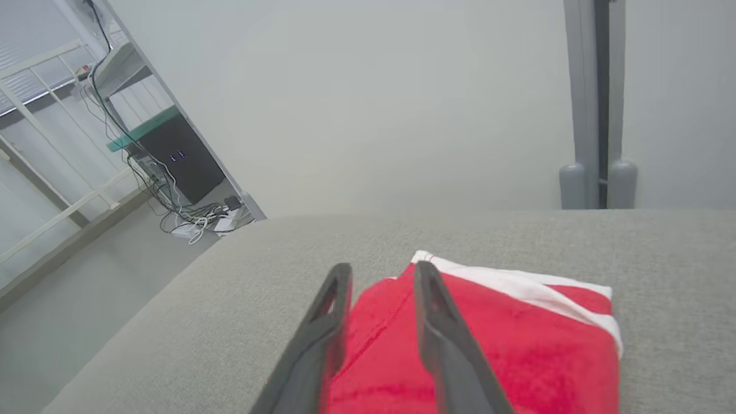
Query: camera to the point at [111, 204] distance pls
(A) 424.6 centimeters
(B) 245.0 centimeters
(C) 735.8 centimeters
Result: B
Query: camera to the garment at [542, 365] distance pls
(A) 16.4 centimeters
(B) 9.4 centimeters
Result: A
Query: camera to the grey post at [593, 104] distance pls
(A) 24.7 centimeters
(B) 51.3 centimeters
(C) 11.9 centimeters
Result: B
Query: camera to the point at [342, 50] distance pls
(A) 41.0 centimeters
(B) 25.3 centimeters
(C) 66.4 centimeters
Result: C
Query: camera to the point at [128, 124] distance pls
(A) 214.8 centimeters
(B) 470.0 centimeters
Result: A
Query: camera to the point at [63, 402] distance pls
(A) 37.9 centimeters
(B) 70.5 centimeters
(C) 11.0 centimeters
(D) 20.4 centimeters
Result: A
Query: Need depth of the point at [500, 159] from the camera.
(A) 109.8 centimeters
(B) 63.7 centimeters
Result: B
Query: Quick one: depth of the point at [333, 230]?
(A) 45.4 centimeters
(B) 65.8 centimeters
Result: A
